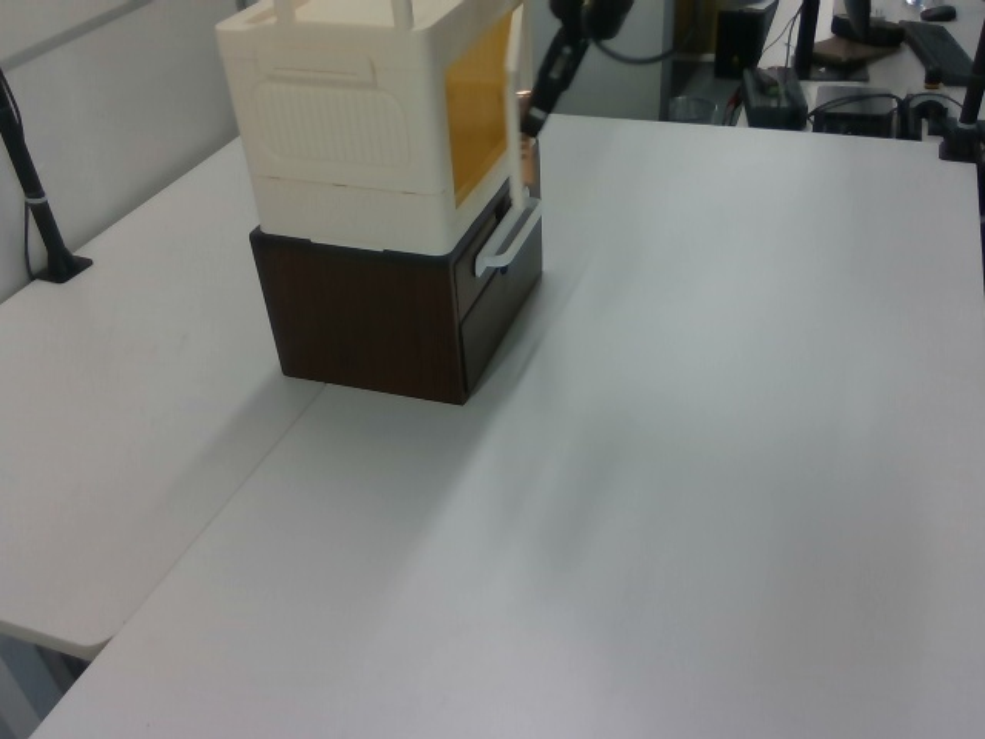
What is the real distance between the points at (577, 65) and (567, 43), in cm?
3.3
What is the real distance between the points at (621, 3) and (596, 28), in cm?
3.1
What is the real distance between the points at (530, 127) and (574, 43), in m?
0.109
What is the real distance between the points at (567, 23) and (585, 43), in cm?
5.7
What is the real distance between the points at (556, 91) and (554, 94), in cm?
0.6
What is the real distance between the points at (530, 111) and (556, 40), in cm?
8.1
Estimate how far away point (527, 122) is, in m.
0.978
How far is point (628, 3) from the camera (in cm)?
88.3
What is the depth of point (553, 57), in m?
0.915
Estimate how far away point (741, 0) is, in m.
0.774
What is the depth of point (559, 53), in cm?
90.7
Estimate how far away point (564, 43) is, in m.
0.902
